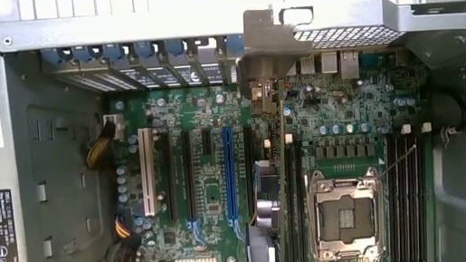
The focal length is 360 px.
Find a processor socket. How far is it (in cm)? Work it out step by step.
Location: (345, 206)
Edge pixels: (344, 179), (348, 259)
Span in pixels = sqrt((348 - 344)^2 + (259 - 179)^2) = 80 px
Real span: about 8.2 cm
Depth = focal length * real span / span in pixels = 360 * 8.2 / 80 = 36.9 cm
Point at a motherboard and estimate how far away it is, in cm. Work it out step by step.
Location: (194, 147)
Edge pixels: (116, 203), (432, 184)
Span in pixels = sqrt((432 - 116)^2 + (203 - 184)^2) = 317 px
Real span: about 32.2 cm
Depth = focal length * real span / span in pixels = 360 * 32.2 / 317 = 36.6 cm
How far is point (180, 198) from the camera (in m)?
0.362
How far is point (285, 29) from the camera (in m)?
0.203
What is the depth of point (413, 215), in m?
0.363
